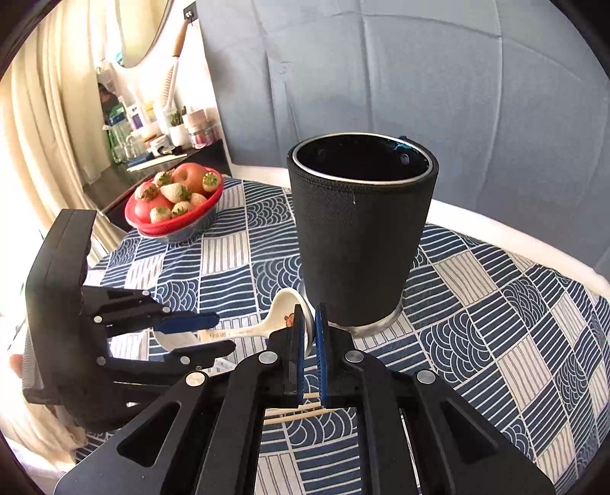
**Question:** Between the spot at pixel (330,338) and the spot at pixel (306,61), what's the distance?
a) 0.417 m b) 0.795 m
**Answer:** a)

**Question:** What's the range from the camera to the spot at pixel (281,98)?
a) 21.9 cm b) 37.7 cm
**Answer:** b)

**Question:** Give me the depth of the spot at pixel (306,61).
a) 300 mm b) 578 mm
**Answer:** a)

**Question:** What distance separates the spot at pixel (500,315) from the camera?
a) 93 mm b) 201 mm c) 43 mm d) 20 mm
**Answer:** b)

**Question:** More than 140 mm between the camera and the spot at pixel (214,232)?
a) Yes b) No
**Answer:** a)

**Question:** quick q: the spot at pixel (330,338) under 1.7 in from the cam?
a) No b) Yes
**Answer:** a)

